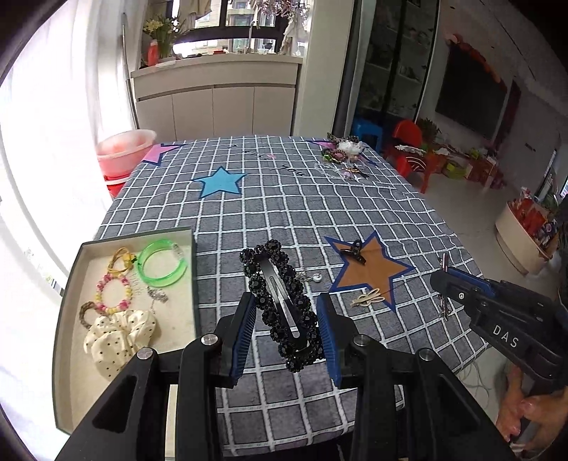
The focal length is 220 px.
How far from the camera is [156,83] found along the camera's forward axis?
988mm

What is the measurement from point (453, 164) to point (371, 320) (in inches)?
118.79

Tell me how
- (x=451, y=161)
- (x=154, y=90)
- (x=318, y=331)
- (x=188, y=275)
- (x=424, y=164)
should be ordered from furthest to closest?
(x=451, y=161) > (x=424, y=164) > (x=154, y=90) > (x=188, y=275) > (x=318, y=331)

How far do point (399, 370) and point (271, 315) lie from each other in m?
0.07

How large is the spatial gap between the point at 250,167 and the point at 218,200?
15.1 cm

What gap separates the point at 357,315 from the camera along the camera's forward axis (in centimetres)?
26.5

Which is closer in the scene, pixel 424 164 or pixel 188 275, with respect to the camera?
pixel 188 275

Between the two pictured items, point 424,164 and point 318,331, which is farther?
point 424,164

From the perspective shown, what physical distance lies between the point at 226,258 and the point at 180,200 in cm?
18.4

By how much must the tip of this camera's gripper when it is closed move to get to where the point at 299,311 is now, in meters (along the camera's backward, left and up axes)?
(0.014, -0.008, -0.003)

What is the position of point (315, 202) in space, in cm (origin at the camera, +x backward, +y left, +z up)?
(-42.4, -5.8, 7.9)

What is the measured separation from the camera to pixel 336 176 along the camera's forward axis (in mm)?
511

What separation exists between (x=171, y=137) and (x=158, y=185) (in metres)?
1.24

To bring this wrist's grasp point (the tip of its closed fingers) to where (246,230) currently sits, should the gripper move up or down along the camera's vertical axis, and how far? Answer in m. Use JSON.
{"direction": "up", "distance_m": 0.055}

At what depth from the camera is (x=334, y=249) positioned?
345 mm

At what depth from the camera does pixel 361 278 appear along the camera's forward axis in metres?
0.31

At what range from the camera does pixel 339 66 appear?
1095 millimetres

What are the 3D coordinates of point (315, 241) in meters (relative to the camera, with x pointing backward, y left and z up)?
(-0.351, -0.046, 0.002)

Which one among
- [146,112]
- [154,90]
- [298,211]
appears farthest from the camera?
[146,112]

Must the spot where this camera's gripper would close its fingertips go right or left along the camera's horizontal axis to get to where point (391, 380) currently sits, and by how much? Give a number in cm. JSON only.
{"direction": "right", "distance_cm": 3.2}

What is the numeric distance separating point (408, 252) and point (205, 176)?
0.45 meters

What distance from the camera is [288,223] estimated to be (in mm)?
372

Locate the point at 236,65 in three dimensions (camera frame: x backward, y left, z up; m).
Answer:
(-1.072, 0.329, 1.175)

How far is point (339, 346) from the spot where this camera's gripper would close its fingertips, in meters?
0.06

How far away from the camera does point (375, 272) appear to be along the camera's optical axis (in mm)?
318

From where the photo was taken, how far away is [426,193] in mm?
1719
